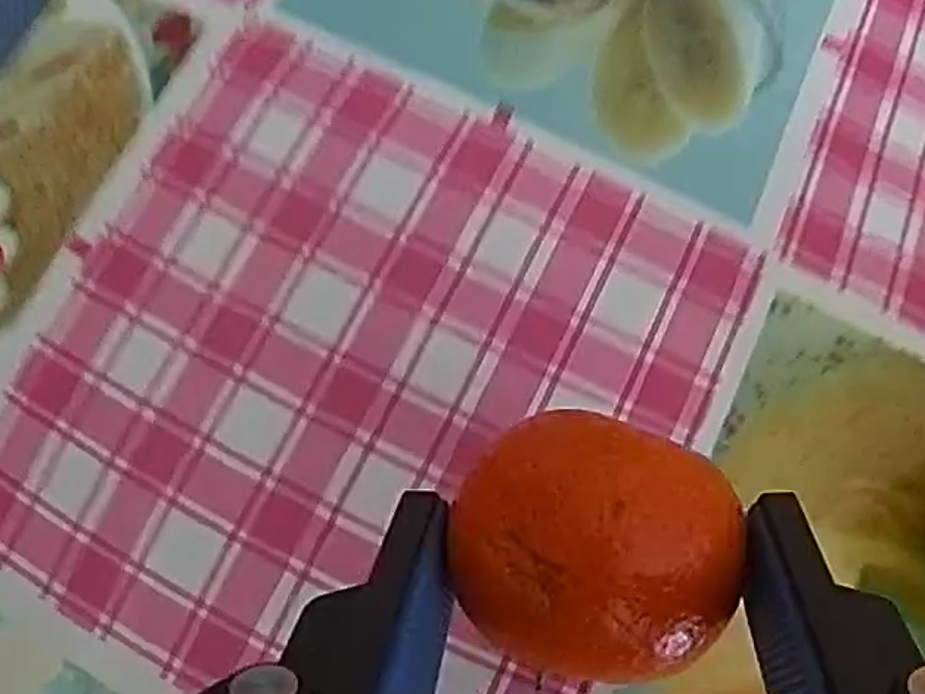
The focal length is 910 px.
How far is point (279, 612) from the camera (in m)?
0.144
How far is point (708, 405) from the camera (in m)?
0.172
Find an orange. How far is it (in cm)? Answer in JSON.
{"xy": [596, 544], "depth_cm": 10.3}
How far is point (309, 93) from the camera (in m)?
0.180
